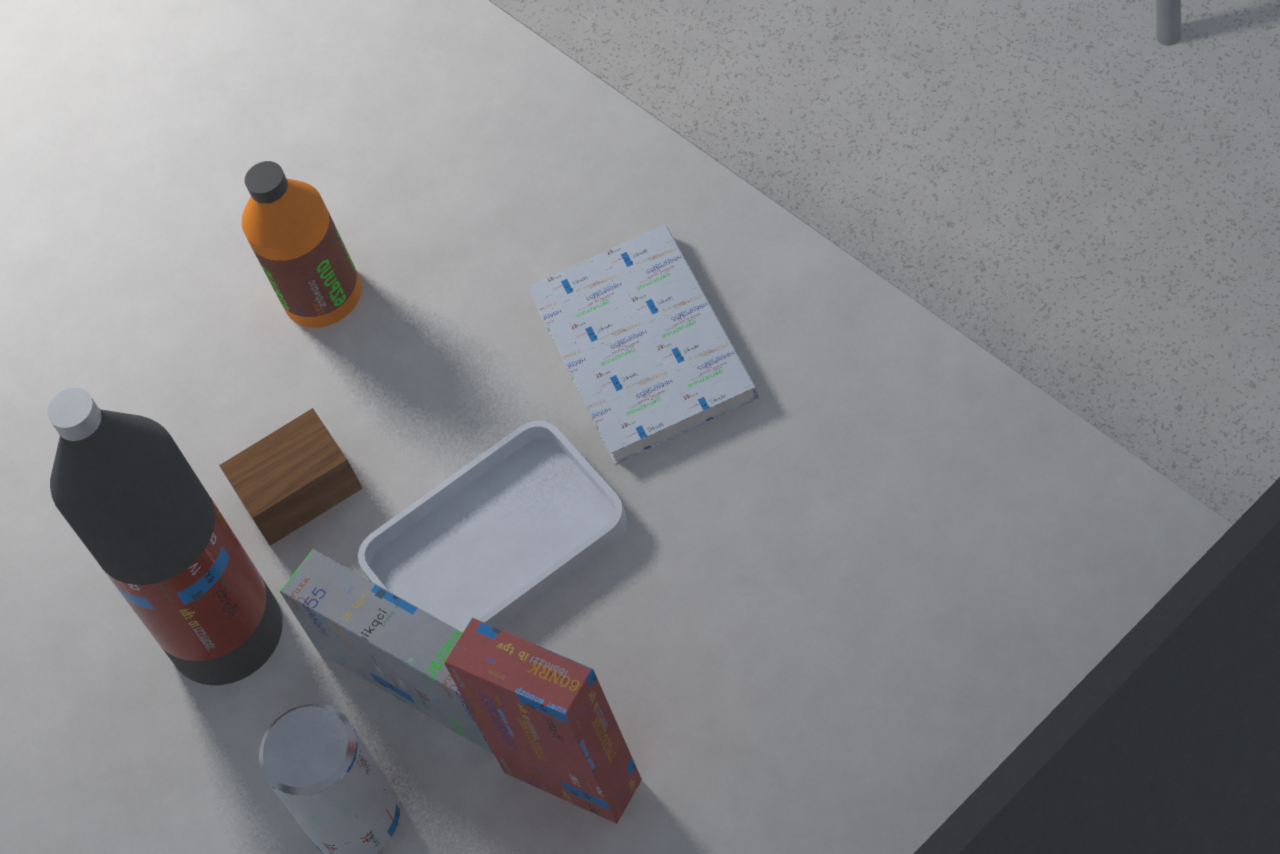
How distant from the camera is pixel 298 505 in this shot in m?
1.88

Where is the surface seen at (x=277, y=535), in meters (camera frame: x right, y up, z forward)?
(-0.271, -0.081, 1.893)

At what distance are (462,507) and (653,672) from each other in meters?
0.21

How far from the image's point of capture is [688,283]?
193.4 cm

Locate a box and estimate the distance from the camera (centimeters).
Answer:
(380,639), 172.5 centimeters

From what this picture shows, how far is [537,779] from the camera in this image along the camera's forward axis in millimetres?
1732

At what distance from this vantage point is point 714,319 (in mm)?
1912

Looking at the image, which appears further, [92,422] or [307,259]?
[307,259]

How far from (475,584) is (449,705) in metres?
0.14

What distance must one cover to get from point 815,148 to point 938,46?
19.6 cm

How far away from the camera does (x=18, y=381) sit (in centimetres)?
202.4

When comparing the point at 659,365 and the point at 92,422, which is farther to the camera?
the point at 659,365

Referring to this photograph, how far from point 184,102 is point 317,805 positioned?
29.09 inches

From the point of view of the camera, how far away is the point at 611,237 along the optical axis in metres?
1.99

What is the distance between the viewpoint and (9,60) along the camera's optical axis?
2.22m

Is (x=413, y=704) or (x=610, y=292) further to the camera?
(x=610, y=292)

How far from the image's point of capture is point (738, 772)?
172.9 centimetres

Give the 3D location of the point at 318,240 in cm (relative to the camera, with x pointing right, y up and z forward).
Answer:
(-24.4, 14.2, 192.2)

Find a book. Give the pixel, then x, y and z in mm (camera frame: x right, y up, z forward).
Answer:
(642, 343), at (2, 63, 1912)
